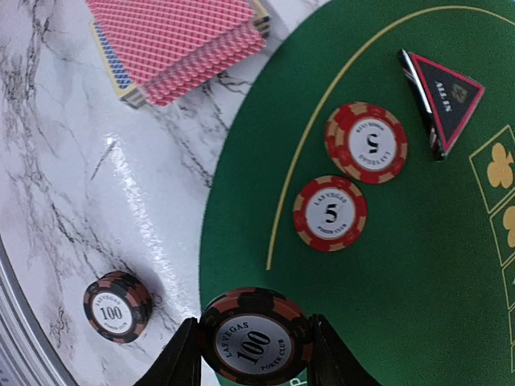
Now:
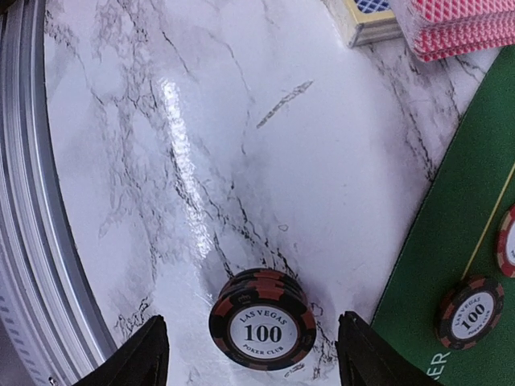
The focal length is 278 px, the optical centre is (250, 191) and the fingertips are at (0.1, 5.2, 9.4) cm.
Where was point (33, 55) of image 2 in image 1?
out of view
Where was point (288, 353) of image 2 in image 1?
[131, 327]
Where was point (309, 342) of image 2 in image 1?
[139, 317]
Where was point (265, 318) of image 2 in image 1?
[108, 301]
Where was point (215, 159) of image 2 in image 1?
[74, 205]
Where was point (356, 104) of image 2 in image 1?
[144, 148]
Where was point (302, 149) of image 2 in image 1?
[117, 188]
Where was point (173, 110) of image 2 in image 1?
[49, 179]
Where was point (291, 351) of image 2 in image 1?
[132, 324]
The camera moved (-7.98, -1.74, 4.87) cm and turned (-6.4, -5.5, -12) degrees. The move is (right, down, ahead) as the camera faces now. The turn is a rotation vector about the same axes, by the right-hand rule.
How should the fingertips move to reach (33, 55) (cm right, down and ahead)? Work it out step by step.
In image 1: out of view, so can't triangulate
Estimated depth ~ 12.1 cm
Right of the camera ~ -13.5 cm
Down from the camera ~ -8.5 cm
From the fingertips = (right, down, depth) - fingertips = (-13.5, -8.5, 12.1) - (0.1, 5.2, 9.4) = (-13.6, -13.7, 2.7) cm
Would closing now pinch that exact spot? no
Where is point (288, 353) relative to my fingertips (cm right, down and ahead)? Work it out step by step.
In image 1: (131, 327)
Lens distortion: too large to triangulate
Estimated depth ~ 9.4 cm
Right of the camera ~ 1.5 cm
Down from the camera ~ 6.3 cm
From the fingertips = (right, down, depth) - fingertips = (1.5, 6.3, 9.4) - (0.1, 5.2, 9.4) = (1.4, 1.1, 0.0) cm
Would closing now pinch that exact spot? maybe
